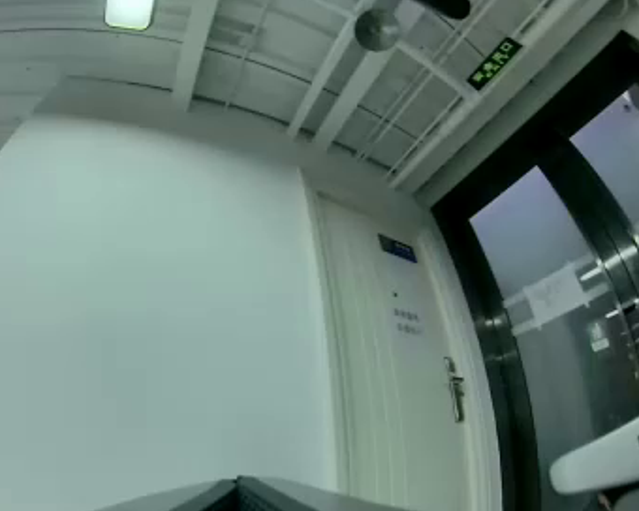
The distance between the lens and pixel (x=196, y=92) is 128.9 cm.
From where the picture was taken, pixel (x=282, y=286) is about 97.6 cm away.
Of pixel (x=397, y=156) and pixel (x=232, y=307), the one with the larger depth is pixel (x=397, y=156).
The Euclidean distance from pixel (x=397, y=156) to pixel (x=196, y=92) measures 129.7 cm.
In this image, the depth of pixel (x=32, y=292) is roughly 48.1 cm.
From pixel (x=91, y=211) to pixel (x=282, y=286) it is 66.6 cm.
